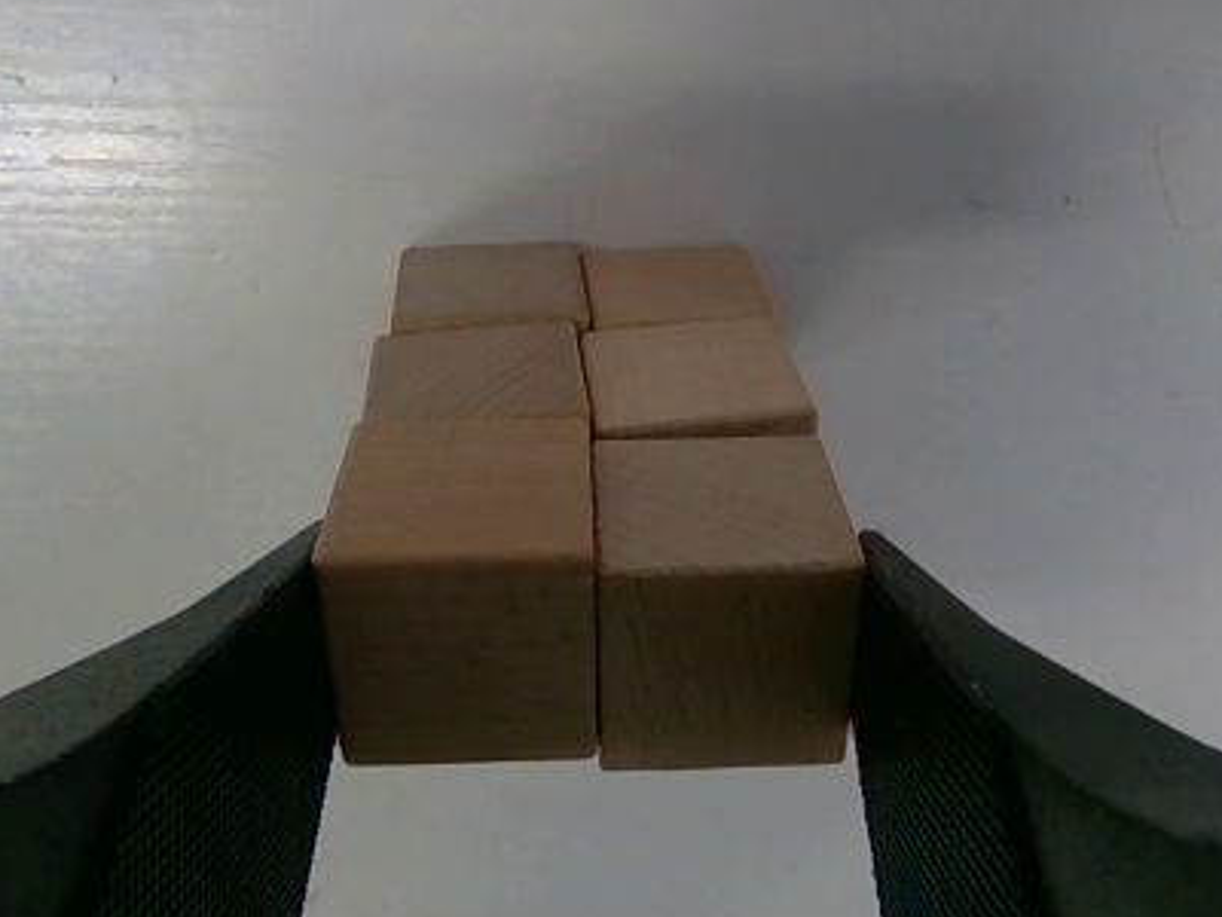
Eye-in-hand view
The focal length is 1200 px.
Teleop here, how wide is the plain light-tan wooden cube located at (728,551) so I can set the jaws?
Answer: 2.8 centimetres
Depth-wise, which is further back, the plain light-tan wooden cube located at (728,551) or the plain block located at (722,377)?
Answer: the plain block
